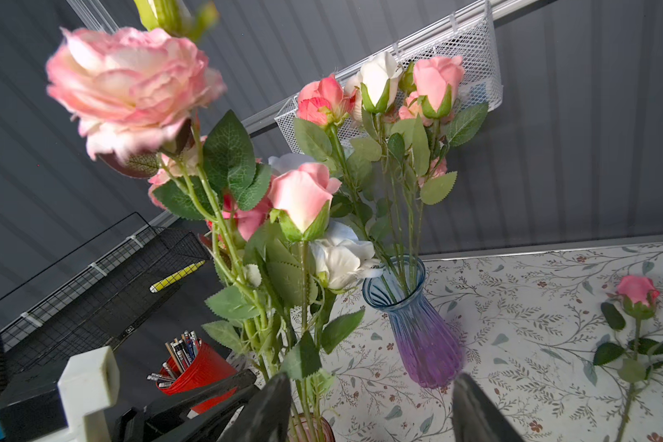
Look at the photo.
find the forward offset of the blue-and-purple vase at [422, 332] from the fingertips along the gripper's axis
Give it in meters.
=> 0.251 meters.
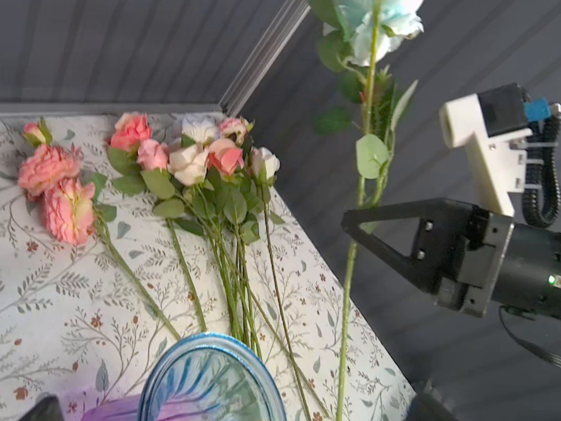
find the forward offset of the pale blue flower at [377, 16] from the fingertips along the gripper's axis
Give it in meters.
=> 0.212 meters.
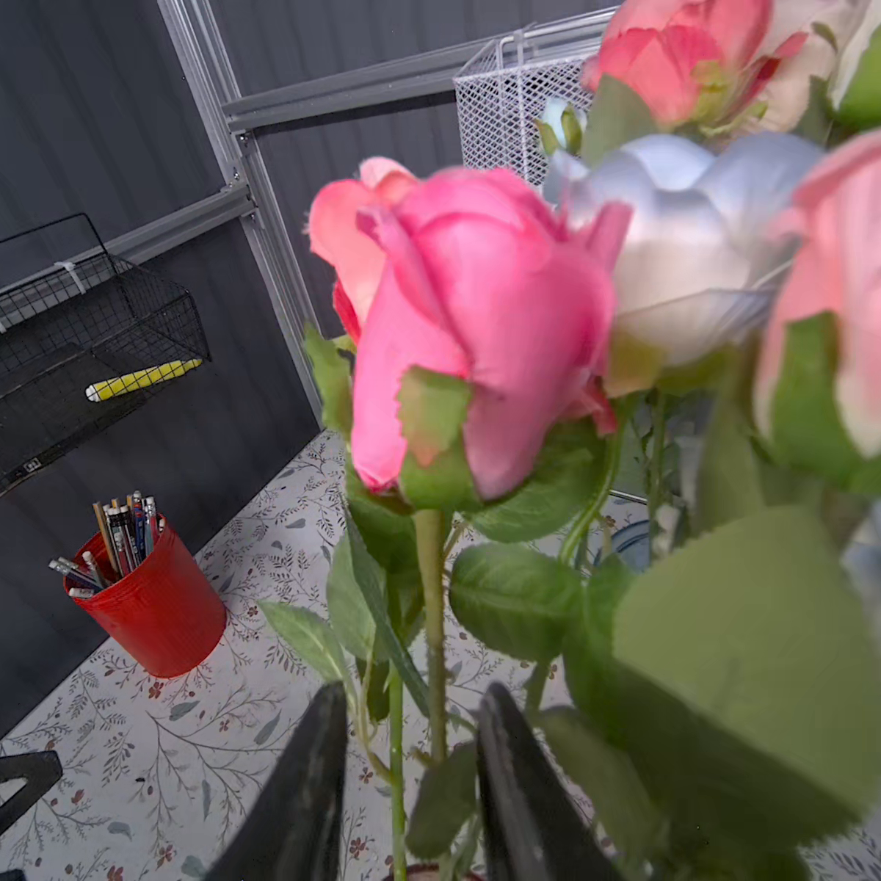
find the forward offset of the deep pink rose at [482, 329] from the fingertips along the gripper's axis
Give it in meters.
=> 0.017 meters.
